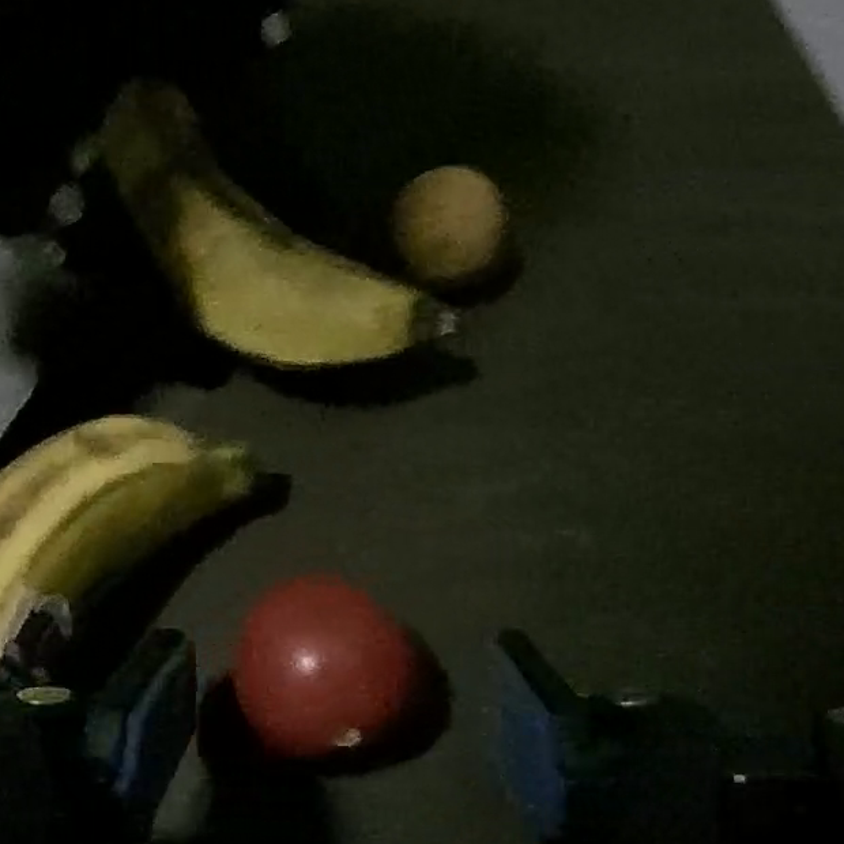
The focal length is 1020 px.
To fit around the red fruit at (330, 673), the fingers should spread 1.1 inches.
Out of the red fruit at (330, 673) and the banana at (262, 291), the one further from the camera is the banana.
